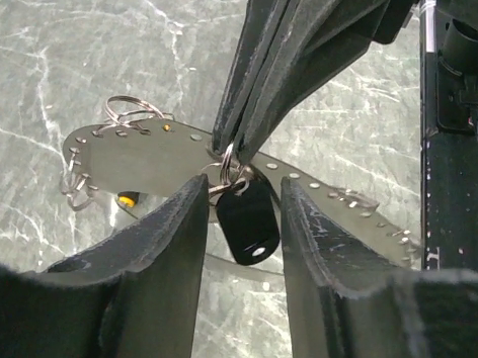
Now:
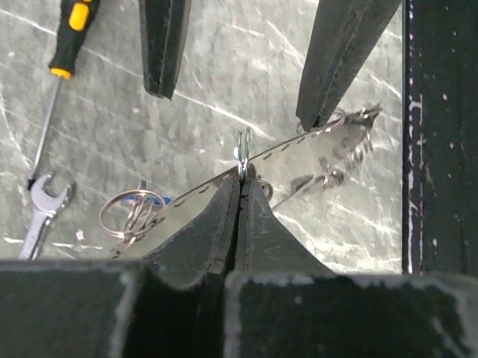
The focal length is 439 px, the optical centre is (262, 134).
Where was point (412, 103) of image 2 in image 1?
[430, 254]
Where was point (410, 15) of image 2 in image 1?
[428, 177]
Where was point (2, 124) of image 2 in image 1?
[70, 240]
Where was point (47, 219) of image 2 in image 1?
hidden
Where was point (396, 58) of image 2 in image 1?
[415, 212]
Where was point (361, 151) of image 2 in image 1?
hidden
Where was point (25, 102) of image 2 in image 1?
[93, 223]
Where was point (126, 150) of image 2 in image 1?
hidden
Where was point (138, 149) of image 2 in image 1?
hidden
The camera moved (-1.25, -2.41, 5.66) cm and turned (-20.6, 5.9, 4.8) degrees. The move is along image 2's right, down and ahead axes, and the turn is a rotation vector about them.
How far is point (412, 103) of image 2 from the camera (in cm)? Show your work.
Same point in image 1: (430, 254)
Lens distortion: small
With the camera's turn undone = (430, 254) rotated by (20.6, -5.9, -4.8) degrees = (378, 80)
Parallax in x = 378 - 412 = -34 px
Pixels from centre = 378 - 262 = 116 px
Depth = (focal length × move right - pixels from centre × move ahead) / parallax = (439 × (-1.25) - 116 × 5.66) / (-34) = (-548.75 - 656.56) / (-34) = -1205.31 / (-34) = 35.5 cm
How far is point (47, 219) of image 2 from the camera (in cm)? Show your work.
Same point in image 1: hidden, so can't triangulate
Estimated depth ≈ 35.0 cm
